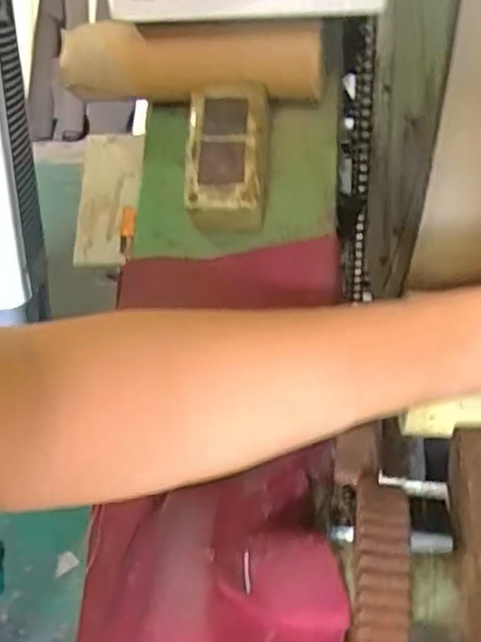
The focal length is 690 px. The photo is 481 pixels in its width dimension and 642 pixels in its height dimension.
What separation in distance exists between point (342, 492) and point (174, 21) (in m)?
0.261

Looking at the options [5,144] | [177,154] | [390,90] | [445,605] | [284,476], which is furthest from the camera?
[5,144]

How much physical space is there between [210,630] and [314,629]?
46mm

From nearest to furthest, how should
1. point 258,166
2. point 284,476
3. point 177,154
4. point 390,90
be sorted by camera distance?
point 284,476 < point 258,166 < point 177,154 < point 390,90

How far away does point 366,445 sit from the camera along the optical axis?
0.323 metres

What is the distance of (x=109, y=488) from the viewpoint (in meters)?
0.296

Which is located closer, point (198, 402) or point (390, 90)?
point (198, 402)

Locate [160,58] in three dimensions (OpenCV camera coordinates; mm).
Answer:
(-47, -155, 399)

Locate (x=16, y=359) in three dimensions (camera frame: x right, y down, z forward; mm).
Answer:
(-86, 15, 263)

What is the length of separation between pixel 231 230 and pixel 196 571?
191 mm

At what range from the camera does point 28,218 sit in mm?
2188

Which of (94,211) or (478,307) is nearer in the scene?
(478,307)

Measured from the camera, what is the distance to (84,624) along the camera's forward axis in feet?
1.131

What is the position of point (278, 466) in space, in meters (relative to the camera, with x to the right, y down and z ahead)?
(0.017, 0.067, 0.326)

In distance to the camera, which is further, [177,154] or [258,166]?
[177,154]

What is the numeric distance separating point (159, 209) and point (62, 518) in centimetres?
173.5

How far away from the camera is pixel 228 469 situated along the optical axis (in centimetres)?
31.4

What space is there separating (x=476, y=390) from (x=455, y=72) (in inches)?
8.75

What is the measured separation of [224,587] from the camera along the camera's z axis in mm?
282

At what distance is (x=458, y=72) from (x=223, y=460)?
31.0cm

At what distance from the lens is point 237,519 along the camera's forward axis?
0.978ft

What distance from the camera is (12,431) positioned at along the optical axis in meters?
0.262

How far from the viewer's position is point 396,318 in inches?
13.61
